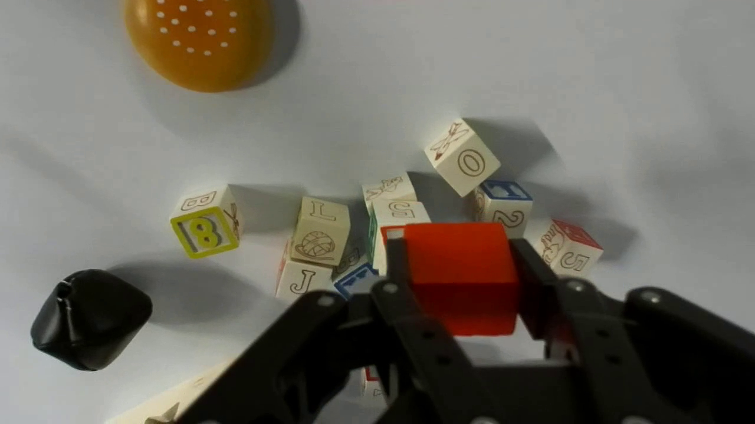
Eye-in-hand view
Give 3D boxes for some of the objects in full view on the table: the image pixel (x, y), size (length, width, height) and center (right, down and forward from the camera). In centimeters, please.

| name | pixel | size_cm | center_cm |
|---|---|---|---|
| black plastic object | [90, 317] | [5.2, 4.2, 5.5] | [-17.9, 6.1, 27.8] |

